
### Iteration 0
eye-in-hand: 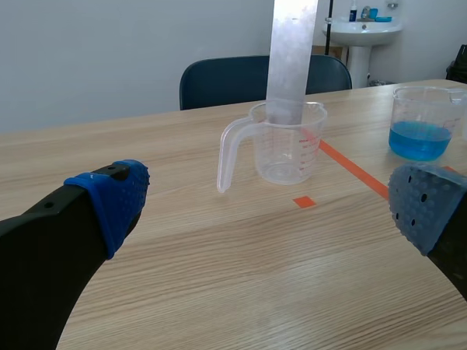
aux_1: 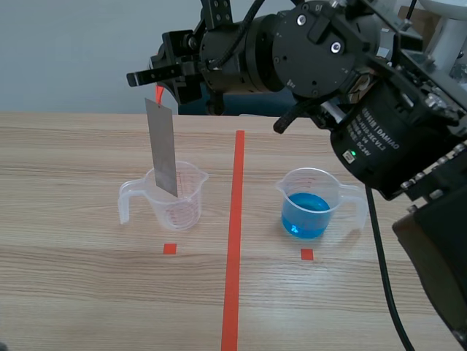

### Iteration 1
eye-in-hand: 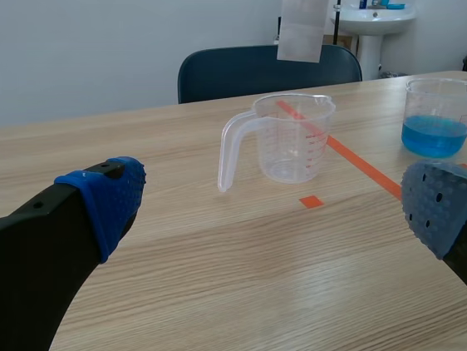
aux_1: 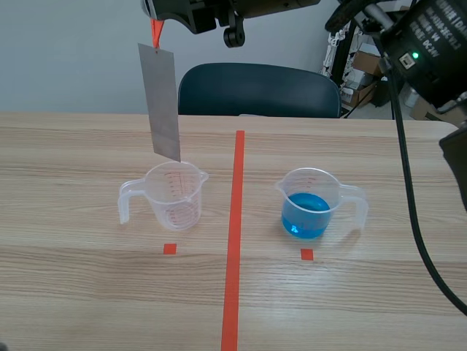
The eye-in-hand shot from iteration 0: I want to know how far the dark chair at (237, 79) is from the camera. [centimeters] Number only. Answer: 77.0
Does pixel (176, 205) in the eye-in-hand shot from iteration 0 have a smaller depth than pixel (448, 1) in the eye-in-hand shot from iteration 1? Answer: yes
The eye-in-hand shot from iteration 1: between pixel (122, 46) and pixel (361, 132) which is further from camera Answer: pixel (122, 46)
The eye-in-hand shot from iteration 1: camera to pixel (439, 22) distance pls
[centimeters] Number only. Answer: 222.3
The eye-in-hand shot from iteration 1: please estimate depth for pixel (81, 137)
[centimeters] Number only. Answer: 54.0
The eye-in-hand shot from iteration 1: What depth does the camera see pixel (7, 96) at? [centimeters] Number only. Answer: 101.5
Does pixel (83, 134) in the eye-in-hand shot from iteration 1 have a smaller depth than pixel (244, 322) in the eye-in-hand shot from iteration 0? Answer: no
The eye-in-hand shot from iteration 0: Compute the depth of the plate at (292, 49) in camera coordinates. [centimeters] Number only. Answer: 32.8
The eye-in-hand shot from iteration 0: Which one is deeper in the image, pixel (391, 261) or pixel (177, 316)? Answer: pixel (391, 261)
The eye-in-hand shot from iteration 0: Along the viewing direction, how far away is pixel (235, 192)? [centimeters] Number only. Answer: 38.2
